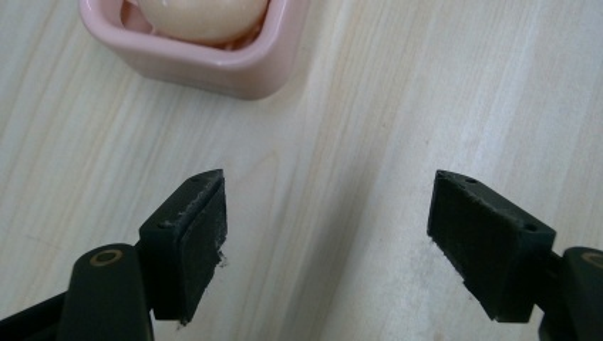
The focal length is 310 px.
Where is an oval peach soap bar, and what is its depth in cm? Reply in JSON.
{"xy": [208, 22], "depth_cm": 11.5}
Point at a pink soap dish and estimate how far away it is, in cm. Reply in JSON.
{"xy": [242, 68], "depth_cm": 11.8}
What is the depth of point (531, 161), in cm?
14.1
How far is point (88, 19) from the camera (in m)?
0.122
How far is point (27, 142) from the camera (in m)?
0.153
